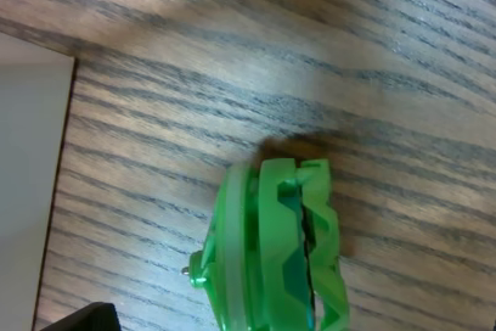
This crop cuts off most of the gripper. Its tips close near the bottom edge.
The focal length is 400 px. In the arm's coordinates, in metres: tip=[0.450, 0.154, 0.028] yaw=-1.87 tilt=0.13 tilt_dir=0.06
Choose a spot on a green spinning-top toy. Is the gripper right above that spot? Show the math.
Green spinning-top toy: pixel (277, 267)
Spot straight below the gripper: (299, 325)
Error right in the image ~ -0.003 m
Error up in the image ~ 0.025 m
Image right, in the arm's axes = (cos(yaw), sin(yaw)) = (cos(-1.87), sin(-1.87)) = (-0.295, -0.956)
Image up, in the arm's axes = (-sin(yaw), cos(yaw)) = (0.956, -0.295)
Move = error right * image right + error up * image up = -0.003 * (-0.295, -0.956) + 0.025 * (0.956, -0.295) = (0.025, -0.005) m
New position = tip + move = (0.450, 0.154) + (0.025, -0.005) = (0.475, 0.149) m
Distance to move = sqrt(0.025**2 + (-0.005)**2) = 0.025 m
Lined up (within 0.02 m)? 0.025 >= 0.02, so no
